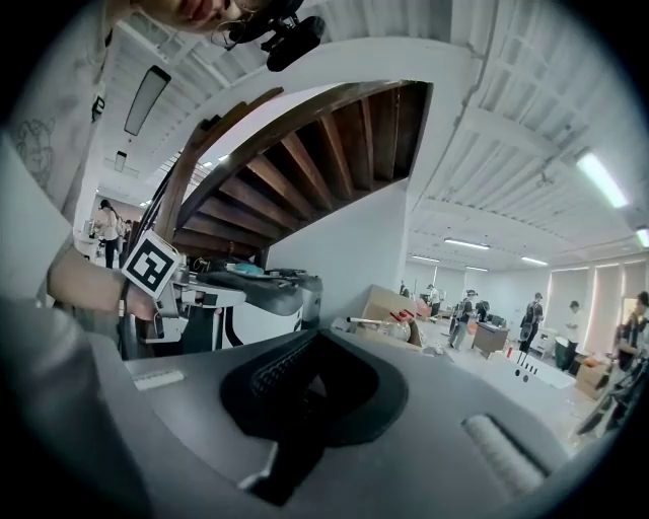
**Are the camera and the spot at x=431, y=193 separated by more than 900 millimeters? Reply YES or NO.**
YES.

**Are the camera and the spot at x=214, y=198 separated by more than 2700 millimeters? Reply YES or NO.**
NO.

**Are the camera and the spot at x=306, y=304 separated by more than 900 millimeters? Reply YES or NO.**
YES.

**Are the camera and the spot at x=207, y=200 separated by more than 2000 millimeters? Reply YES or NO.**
NO.

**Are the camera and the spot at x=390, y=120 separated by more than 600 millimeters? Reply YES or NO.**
YES.

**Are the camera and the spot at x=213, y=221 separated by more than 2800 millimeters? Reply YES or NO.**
NO.

